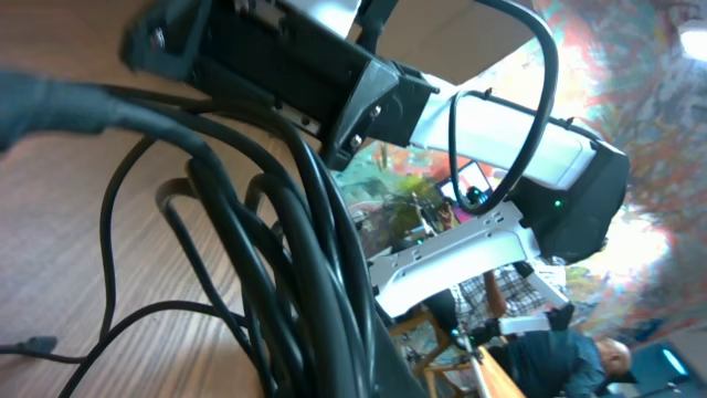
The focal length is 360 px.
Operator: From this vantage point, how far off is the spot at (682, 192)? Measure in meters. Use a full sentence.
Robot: Measured from the camera, the spot at (682, 192) is 2.79 m away.
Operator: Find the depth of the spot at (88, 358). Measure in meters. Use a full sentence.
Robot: The spot at (88, 358) is at a depth of 0.29 m.
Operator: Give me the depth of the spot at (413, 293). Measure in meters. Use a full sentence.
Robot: From the viewpoint of this photo, the spot at (413, 293) is 0.43 m away.
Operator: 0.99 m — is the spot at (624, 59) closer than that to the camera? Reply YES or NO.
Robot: NO.
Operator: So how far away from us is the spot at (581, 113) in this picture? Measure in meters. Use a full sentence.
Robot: The range from the camera to the spot at (581, 113) is 2.42 m.
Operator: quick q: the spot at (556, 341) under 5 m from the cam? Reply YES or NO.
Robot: YES.
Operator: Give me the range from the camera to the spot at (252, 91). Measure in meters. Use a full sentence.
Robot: The spot at (252, 91) lies at roughly 0.21 m from the camera.
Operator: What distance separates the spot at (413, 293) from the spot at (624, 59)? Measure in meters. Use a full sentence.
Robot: The real-world distance between the spot at (413, 293) and the spot at (624, 59) is approximately 2.63 m.
